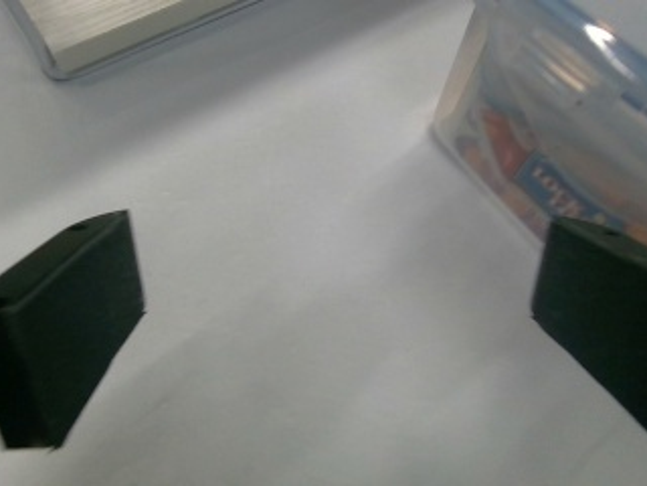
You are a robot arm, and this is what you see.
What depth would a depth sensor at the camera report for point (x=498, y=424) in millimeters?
Around 123 millimeters.
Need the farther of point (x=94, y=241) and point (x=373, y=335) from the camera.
Point (x=373, y=335).
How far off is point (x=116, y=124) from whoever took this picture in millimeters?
Around 161 millimeters.
